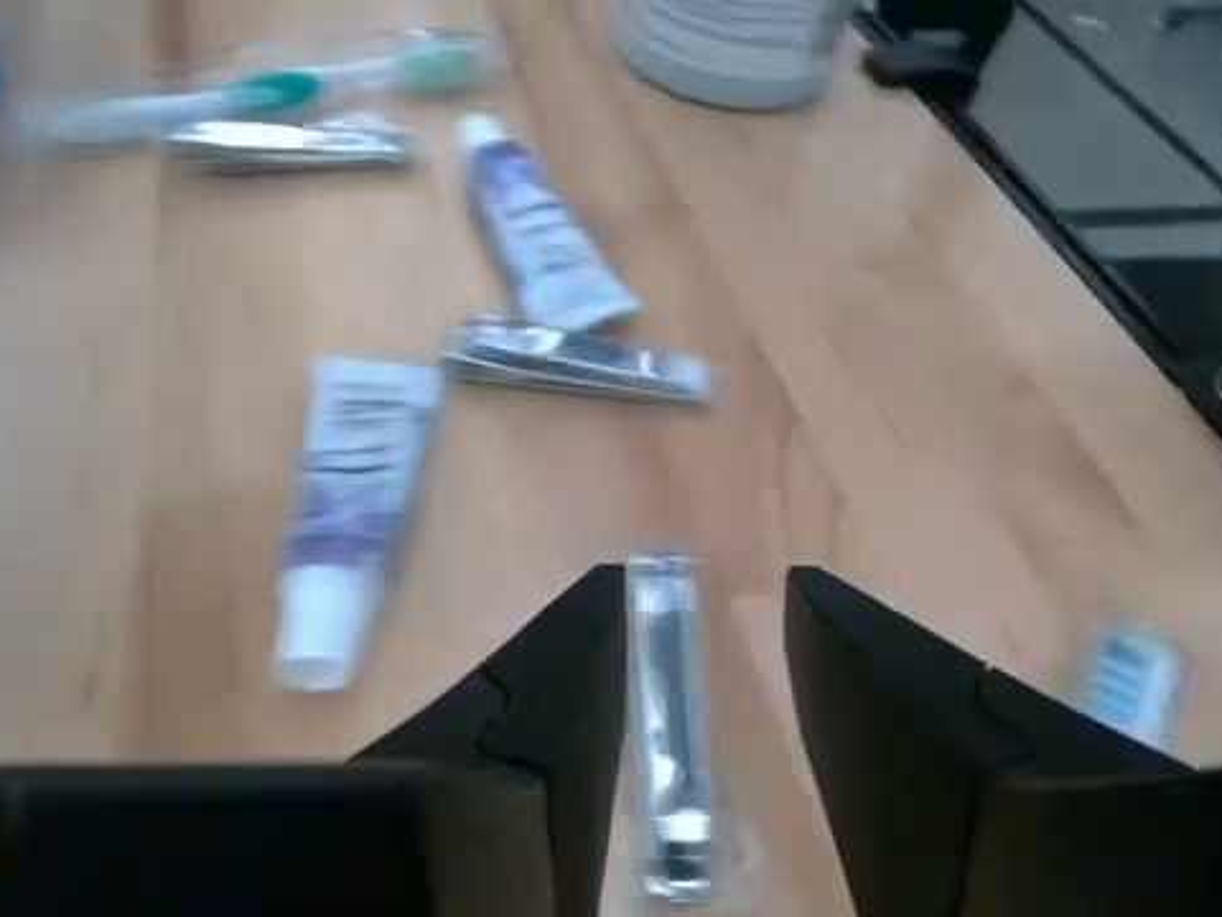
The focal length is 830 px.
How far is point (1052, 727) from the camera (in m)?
0.063
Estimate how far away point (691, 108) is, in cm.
36.3
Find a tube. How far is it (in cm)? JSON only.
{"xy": [574, 296], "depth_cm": 26.5}
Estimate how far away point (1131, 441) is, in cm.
27.6
